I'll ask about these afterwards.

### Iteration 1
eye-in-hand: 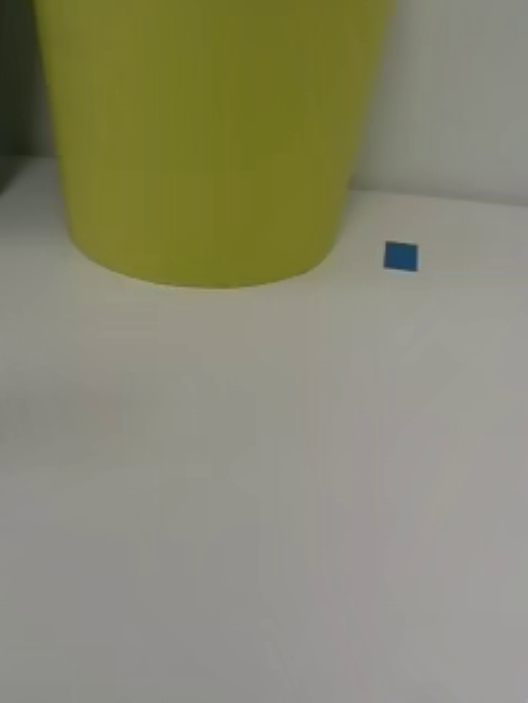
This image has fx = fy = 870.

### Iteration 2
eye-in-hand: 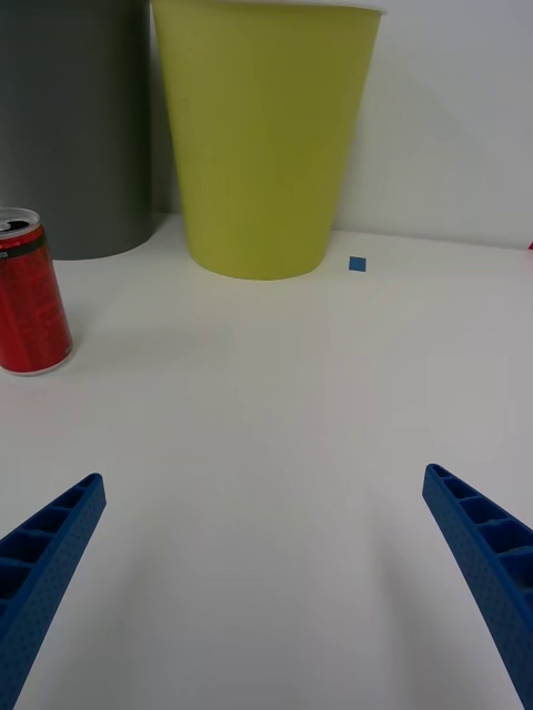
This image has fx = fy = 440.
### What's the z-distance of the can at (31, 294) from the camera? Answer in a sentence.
Seen from the camera, the can at (31, 294) lies at a depth of 27.5 cm.

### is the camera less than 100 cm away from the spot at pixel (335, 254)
yes

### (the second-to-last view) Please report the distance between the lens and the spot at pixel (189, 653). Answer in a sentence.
The distance between the camera and the spot at pixel (189, 653) comes out to 24.5 cm.

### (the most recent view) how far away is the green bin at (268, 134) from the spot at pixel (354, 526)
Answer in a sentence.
distance from the spot at pixel (354, 526) to the green bin at (268, 134) is roughly 30.6 cm

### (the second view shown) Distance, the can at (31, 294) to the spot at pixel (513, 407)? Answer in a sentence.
The segment joining the can at (31, 294) and the spot at pixel (513, 407) has a length of 33.5 cm.

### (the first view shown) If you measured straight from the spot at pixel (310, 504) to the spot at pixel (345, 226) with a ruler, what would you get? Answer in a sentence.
The Euclidean distance from the spot at pixel (310, 504) to the spot at pixel (345, 226) measures 27.3 cm.

